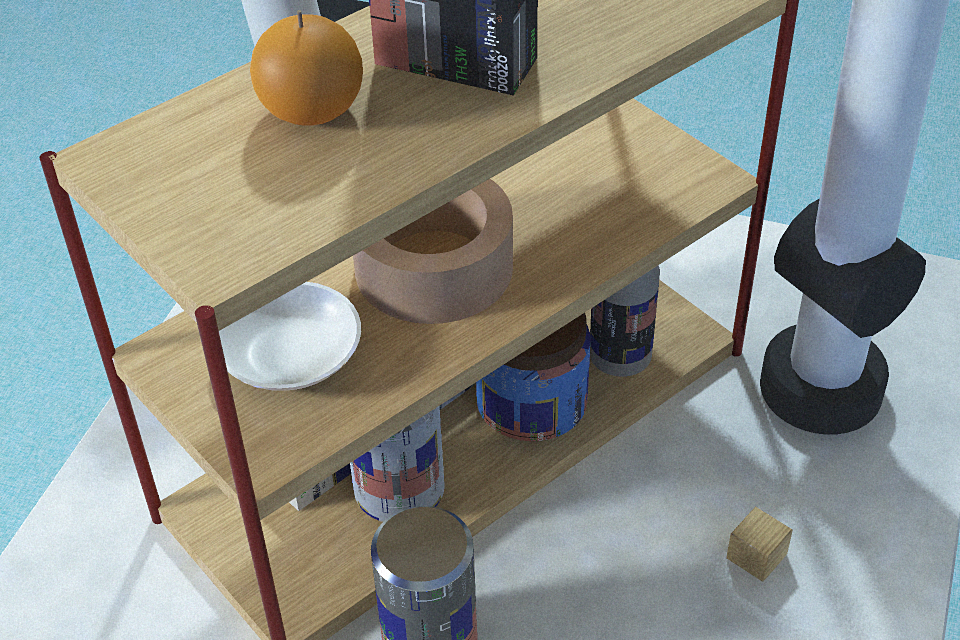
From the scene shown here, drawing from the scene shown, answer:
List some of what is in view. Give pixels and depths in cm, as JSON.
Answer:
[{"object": "cube", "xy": [759, 544], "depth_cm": 101.2}, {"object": "can", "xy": [425, 576], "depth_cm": 89.2}]

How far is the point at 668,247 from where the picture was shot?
1.015 metres

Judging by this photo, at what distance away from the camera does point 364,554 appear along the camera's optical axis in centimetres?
103.0

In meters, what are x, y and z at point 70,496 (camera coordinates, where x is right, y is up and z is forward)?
(-0.315, -0.136, 1.095)

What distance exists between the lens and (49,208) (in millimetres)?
2530

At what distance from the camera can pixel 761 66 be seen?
278.2 cm

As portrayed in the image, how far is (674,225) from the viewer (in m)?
1.022

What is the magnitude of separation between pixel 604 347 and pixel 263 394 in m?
0.320

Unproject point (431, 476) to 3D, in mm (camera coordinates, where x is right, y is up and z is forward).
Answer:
(-35, -112, 1022)

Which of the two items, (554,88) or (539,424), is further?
(539,424)

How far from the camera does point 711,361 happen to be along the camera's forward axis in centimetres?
116.5

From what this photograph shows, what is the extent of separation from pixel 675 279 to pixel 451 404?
250 mm

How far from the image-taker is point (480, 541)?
1058mm

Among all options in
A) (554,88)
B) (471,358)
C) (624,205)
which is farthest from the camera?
(624,205)

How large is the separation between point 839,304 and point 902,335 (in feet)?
0.655

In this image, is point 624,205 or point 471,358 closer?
point 471,358

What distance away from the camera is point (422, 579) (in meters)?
0.890

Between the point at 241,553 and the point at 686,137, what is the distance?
45.8 centimetres
